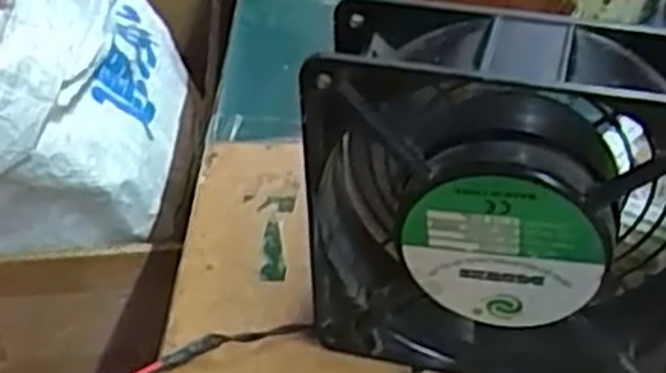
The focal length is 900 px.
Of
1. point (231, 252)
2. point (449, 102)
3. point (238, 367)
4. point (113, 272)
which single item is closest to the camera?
point (449, 102)

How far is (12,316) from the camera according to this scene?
0.50 m

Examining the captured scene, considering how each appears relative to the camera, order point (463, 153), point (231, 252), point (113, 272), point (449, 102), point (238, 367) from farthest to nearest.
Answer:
point (113, 272), point (231, 252), point (238, 367), point (449, 102), point (463, 153)

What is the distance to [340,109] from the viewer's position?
252 mm

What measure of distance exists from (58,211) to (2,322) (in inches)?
2.92

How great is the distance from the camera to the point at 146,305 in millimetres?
508

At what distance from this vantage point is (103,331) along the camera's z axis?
0.52 m

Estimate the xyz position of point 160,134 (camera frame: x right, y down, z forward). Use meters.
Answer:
(-0.106, -0.032, 0.553)

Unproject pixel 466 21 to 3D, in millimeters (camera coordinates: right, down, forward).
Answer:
(39, -48, 261)

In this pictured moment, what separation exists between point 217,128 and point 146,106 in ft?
0.48

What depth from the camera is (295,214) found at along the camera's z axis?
37.4 cm

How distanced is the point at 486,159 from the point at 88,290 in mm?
308

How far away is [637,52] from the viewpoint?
0.816ft

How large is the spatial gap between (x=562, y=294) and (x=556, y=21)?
82 mm

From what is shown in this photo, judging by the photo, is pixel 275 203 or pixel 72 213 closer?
pixel 275 203

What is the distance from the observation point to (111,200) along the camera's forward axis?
0.49 metres

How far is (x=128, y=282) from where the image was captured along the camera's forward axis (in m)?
0.50

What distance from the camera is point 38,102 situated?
0.42 m

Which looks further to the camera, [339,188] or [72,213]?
[72,213]

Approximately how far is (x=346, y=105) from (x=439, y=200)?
0.04 meters

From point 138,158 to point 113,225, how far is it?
0.131ft

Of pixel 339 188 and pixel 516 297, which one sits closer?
pixel 516 297

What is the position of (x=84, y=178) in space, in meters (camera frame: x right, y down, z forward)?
(-0.126, -0.004, 0.461)
